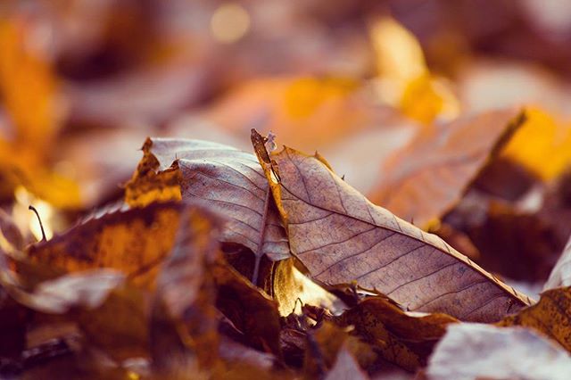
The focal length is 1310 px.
### How far are the small stick located at <39, 221> and the crumpled leaf located at <376, 245> from each other?
[A] 77 millimetres
[B] 29 millimetres
[C] 47 millimetres
[D] 18 millimetres
A

### What's the distance between the spot at <480, 284> and the spot at <155, 187>?
[A] 80 millimetres
[B] 43 millimetres
A

### From this vantage point, how far off is the spot at <156, 247>?
[A] 267 millimetres
[B] 458 millimetres
A

### What's the distance to the crumpled leaf located at <376, 245> from the camera position?
[A] 187 millimetres
[B] 304 millimetres
B

### please estimate depth for the small stick located at <39, 221>
[A] 293 millimetres
[B] 587 millimetres
[C] 1173 millimetres
[D] 147 millimetres
A

